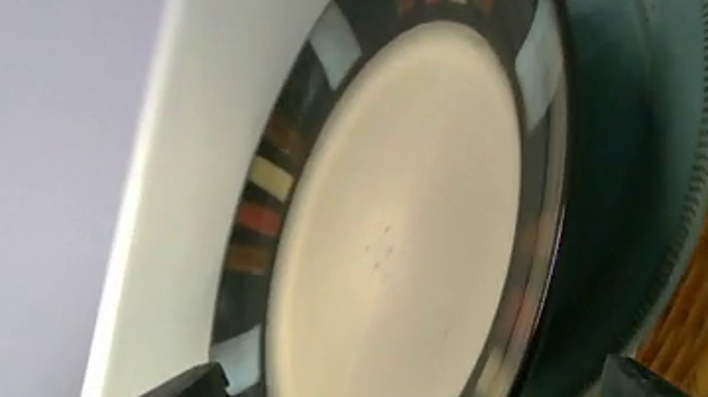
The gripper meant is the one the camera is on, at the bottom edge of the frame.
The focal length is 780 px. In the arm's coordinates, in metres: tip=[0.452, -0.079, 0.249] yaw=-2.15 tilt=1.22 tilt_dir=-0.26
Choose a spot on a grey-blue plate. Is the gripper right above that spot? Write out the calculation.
Grey-blue plate: at (644, 101)
Going straight down, the gripper lands at: (514, 391)
Offset right in the picture ≈ 0.016 m
Offset up in the picture ≈ 0.080 m
Picture right, in the arm's axes = (cos(yaw), sin(yaw)) = (cos(-2.15), sin(-2.15)) = (-0.547, -0.837)
Picture up, in the arm's axes = (-sin(yaw), cos(yaw)) = (0.837, -0.547)
Move = offset right × picture right + offset up × picture up = 0.016 × (-0.547, -0.837) + 0.080 × (0.837, -0.547) = (0.058, -0.057) m
Target = tip + move = (0.452, -0.079) + (0.058, -0.057) = (0.510, -0.136) m
Length of the move = √(0.058² + (-0.057)²) = 0.081 m
Lined up (within 0.02 m)? 0.081 ≥ 0.02, so no
